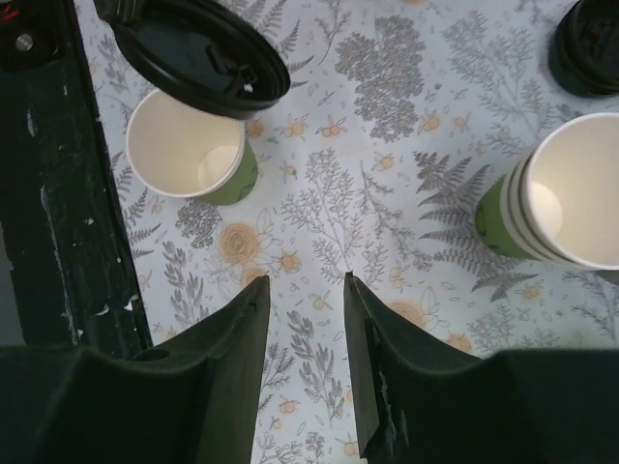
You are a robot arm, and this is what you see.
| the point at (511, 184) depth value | 241 millimeters. |
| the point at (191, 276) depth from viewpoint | 374 millimeters. |
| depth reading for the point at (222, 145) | 383 millimeters. |
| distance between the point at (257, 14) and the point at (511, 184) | 312 millimeters. |
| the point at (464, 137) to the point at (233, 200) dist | 227 millimeters. |
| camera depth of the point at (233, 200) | 349 millimeters. |
